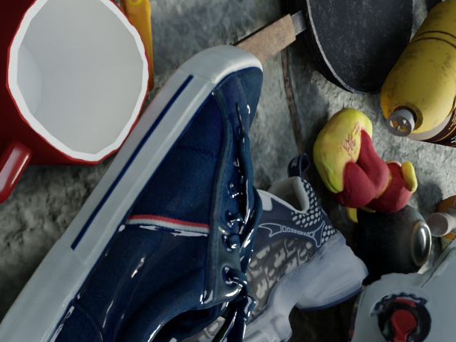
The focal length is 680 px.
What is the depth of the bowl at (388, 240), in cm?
74.7
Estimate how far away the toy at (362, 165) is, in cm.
67.1
